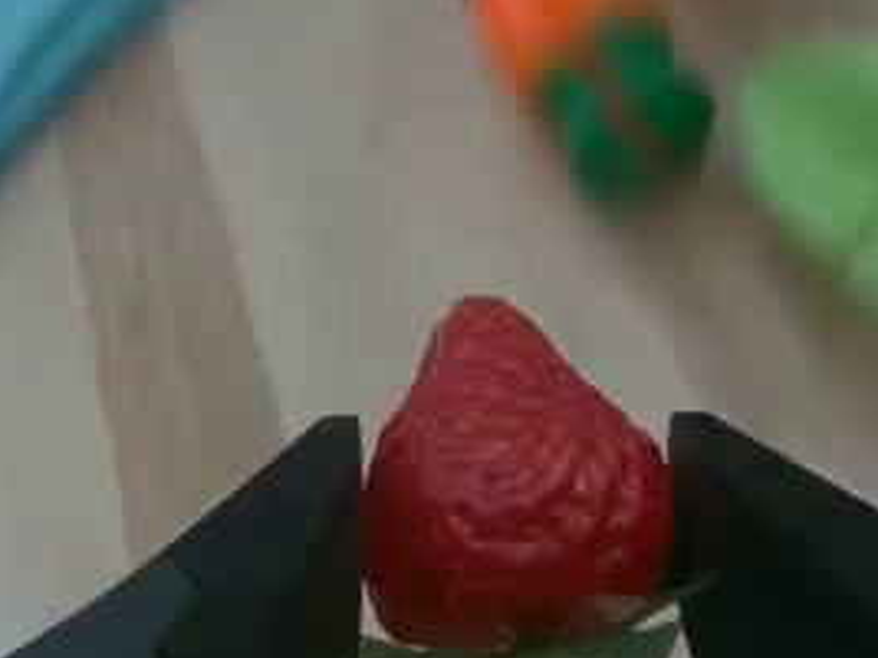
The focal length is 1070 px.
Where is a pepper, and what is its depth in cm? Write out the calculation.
Location: (560, 1)
Opposite edges: (512, 87), (654, 5)
Size in pixels = √((654 − 512)² + (87 − 5)²) = 164 px
Real size ≈ 3.6 cm
Distance = focal length × real size ÷ size in pixels = 1070 × 3.6 ÷ 164 = 23.5 cm
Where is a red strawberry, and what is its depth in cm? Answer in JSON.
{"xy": [517, 478], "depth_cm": 9.4}
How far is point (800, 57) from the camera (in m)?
0.211
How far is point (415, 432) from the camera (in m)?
0.102
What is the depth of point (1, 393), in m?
0.297
